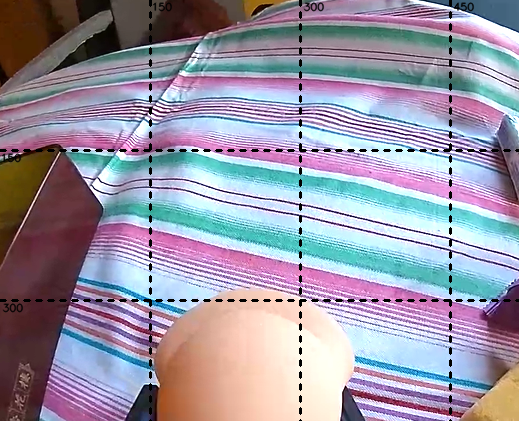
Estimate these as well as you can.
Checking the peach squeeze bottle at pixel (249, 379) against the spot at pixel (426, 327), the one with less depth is the peach squeeze bottle at pixel (249, 379).
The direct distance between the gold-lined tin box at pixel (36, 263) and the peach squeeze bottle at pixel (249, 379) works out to 122 millimeters.
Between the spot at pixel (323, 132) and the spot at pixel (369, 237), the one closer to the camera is the spot at pixel (369, 237).
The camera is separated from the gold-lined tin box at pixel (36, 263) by 147 millimeters.
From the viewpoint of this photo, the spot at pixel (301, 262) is 174 millimeters away.
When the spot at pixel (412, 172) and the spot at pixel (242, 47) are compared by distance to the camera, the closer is the spot at pixel (412, 172).
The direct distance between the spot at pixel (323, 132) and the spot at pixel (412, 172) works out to 66 millimeters.
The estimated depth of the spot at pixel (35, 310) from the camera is 141 millimeters.
